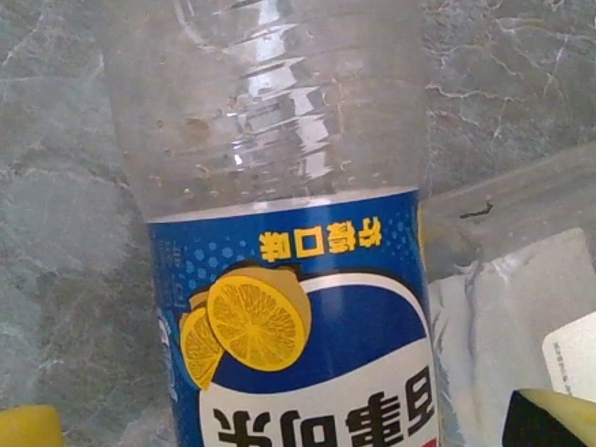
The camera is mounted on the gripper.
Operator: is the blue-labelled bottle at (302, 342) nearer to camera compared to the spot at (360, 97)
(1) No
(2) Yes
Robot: 2
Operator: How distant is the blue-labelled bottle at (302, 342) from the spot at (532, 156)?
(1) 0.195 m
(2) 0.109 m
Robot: 2
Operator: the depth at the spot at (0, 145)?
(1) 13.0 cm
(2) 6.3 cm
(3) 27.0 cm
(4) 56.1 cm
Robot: 1
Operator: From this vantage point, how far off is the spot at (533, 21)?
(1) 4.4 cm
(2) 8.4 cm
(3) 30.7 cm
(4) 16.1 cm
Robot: 4
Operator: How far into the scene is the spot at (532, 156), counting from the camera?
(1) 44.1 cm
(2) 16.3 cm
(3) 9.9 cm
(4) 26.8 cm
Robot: 2
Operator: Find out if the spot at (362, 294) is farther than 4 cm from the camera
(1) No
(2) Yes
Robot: 2
